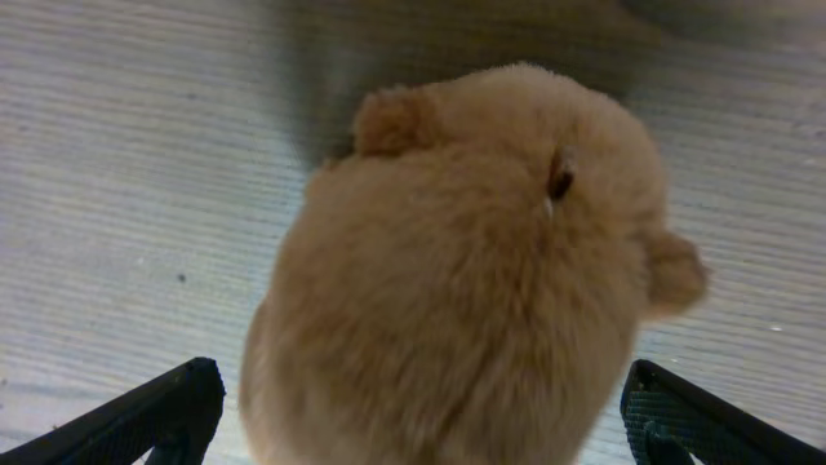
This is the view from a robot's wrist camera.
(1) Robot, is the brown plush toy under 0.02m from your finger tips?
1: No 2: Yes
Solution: 1: No
